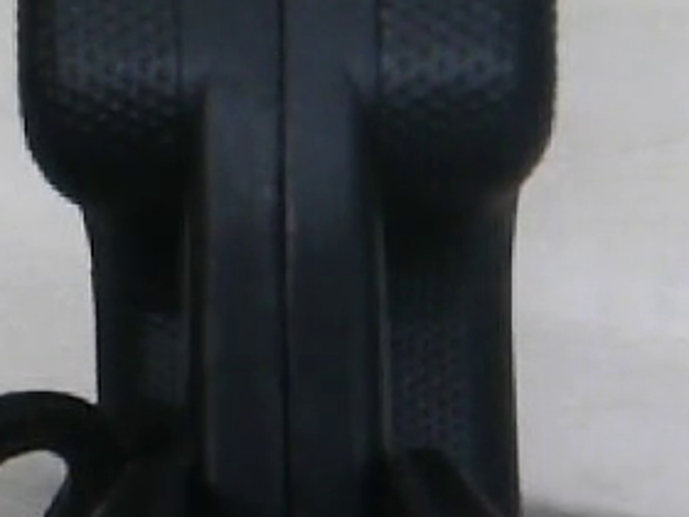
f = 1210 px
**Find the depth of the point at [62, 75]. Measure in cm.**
11.3cm

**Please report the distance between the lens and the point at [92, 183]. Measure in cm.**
11.8cm

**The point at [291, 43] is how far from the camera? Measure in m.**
0.113m

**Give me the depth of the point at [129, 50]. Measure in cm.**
11.3cm

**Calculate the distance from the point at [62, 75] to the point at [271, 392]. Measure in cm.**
3.6cm

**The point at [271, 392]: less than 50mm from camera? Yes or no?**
no

